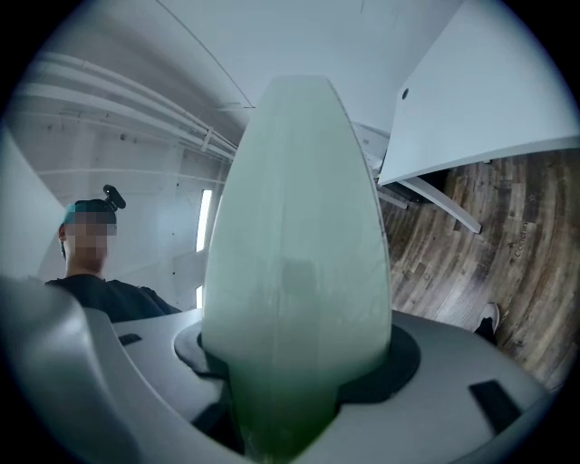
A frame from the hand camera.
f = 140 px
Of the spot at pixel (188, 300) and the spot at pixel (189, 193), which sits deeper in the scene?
the spot at pixel (188, 300)
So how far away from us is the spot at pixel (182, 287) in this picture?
2.95 metres
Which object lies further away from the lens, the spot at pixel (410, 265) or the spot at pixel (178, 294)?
the spot at pixel (178, 294)
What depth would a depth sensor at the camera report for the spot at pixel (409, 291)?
0.87 metres
